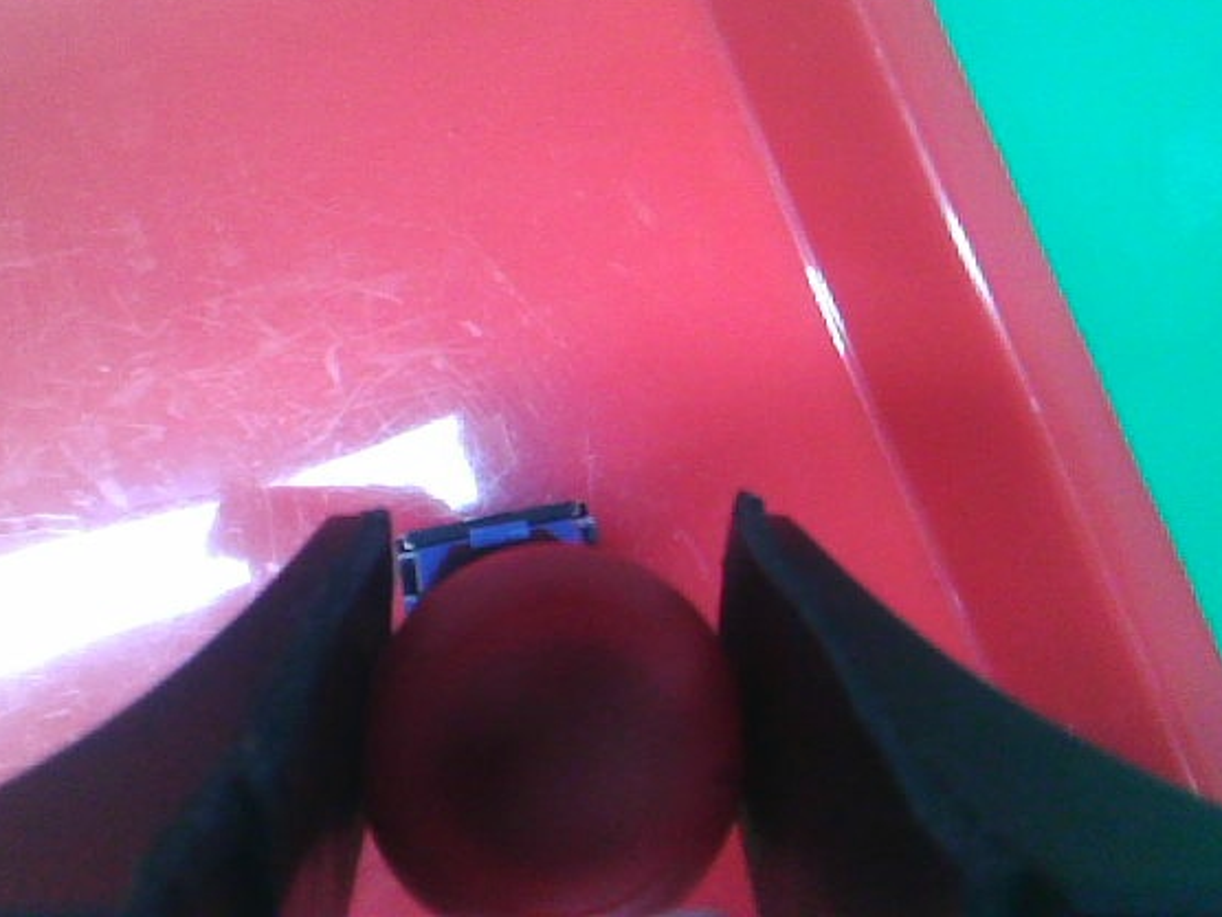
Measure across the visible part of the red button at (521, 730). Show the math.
Physical size ≈ 3.6 cm
Edge pixels: (370, 730), (739, 730)
Apparent size = 739 − 370 = 369 px
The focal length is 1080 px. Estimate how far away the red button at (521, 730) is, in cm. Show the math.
Depth = focal length × physical size ÷ apparent size = 1080 × 3.6 ÷ 369 = 10.5 cm
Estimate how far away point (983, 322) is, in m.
0.167
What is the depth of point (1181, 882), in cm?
5.9
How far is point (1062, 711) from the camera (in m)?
0.173
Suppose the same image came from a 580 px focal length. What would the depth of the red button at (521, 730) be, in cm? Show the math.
Depth = focal length × physical size ÷ apparent size = 580 × 3.6 ÷ 369 = 5.7 cm
